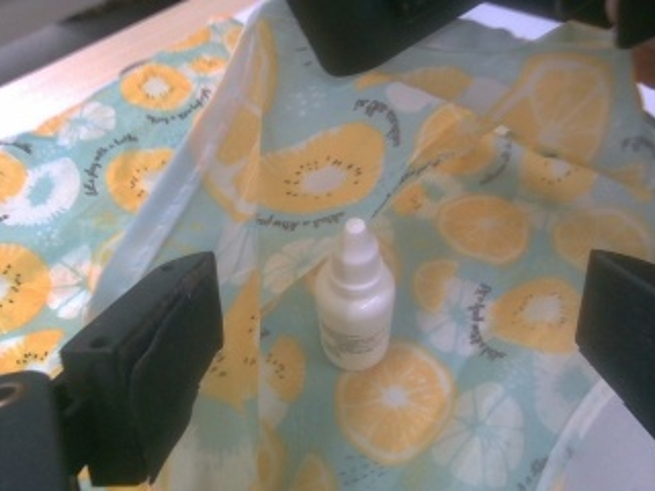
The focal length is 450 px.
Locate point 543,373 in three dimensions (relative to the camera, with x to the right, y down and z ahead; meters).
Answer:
(0.089, 0.053, 0.177)

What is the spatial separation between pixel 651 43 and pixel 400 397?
6.36 inches

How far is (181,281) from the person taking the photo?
0.278ft

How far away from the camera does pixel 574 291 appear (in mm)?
201

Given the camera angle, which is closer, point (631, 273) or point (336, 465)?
point (631, 273)

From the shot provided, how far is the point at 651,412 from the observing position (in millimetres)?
73

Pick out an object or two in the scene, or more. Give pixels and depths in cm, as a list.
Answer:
- small white dropper bottle (355, 297): 15.7 cm

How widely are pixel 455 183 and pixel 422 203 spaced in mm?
27

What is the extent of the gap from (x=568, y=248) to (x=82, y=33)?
185.6cm

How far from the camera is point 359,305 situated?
15.8cm

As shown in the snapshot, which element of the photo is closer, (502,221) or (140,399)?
(140,399)

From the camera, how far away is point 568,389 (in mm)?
175

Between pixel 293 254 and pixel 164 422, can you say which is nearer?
pixel 164 422

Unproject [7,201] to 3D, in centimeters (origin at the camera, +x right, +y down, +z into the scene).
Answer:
(-17.3, -2.4, 25.2)

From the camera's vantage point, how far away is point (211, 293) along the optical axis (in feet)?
0.306

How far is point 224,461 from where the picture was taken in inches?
6.46

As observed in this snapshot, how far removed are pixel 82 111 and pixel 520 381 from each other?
0.293 meters

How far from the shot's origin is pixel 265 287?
8.43 inches
